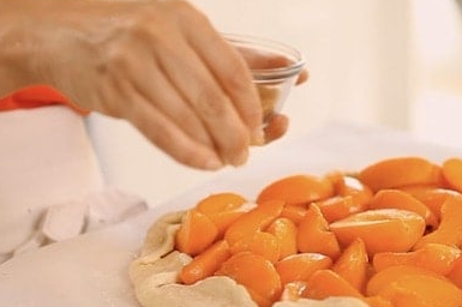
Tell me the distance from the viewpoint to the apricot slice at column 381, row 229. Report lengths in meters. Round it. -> 1.07 meters from the camera.
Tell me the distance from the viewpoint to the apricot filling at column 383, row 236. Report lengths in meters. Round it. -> 1.07 meters from the camera.
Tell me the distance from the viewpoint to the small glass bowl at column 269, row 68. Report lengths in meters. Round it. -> 1.11 meters from the camera.
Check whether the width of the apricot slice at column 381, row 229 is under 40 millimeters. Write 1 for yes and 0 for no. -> 1
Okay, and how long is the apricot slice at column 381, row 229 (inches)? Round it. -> 2 inches end to end.
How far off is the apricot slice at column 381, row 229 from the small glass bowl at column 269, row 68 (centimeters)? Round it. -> The distance is about 13 centimeters.
